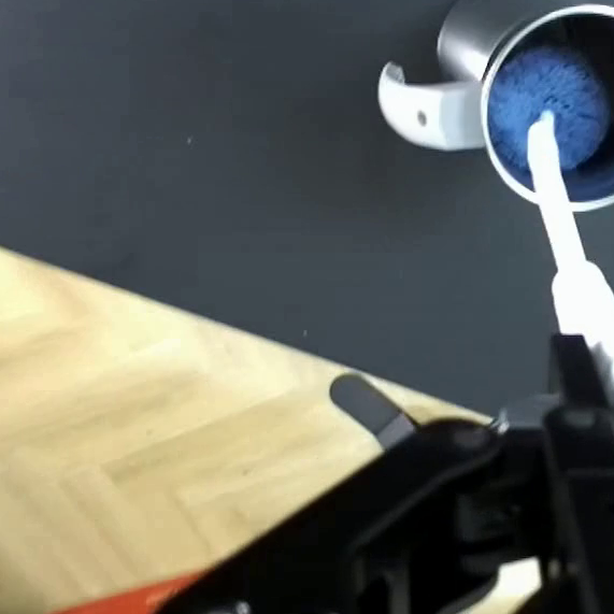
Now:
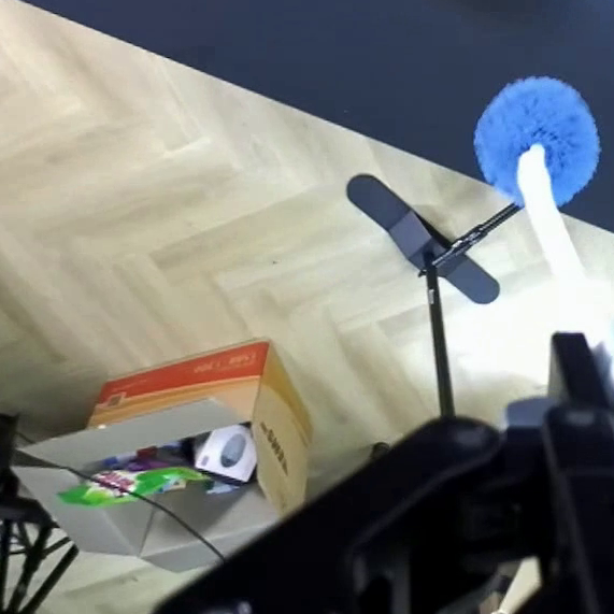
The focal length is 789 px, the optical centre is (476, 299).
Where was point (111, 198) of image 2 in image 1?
[62, 405]
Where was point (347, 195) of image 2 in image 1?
[330, 396]
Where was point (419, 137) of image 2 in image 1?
[400, 365]
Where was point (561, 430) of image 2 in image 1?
on the gripper
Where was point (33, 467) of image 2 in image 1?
out of view
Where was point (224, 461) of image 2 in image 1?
out of view
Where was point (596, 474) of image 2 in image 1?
on the gripper
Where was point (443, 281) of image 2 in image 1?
hidden
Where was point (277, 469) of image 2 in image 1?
out of view
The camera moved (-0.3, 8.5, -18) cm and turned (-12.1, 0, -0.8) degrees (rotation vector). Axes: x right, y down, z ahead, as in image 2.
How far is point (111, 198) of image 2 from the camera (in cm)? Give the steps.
Same point in image 1: (62, 405)
Lens distortion: small
Without the rotation = (62, 405) rotated by (12.1, 0, 0.8) degrees = (64, 232)
Shift in x = 64 − 111 = -47 px
Pixels from centre = 64 − 476 = -412 px
Depth = (focal length × move right − pixels from centre × move ahead) / shift = (789 × (-0.3) − (-412) × (-18)) / (-47) = (-236.7 − 7416) / (-47) = -7652.7 / (-47) = 162.8 cm
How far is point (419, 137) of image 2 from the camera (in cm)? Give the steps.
Same point in image 1: (400, 365)
Lens distortion: small
Without the rotation = (400, 365) rotated by (12.1, 0, 0.8) degrees = (400, 197)
Shift in y = 197 − 137 = 60 px
Pixels from centre = 197 − 299 = -102 px
Depth = (focal length × move down − pixels from centre × move ahead) / shift = (789 × 8.5 − (-102) × (-18)) / 60 = (6706.5 − 1836) / 60 = 4870.5 / 60 = 81.2 cm
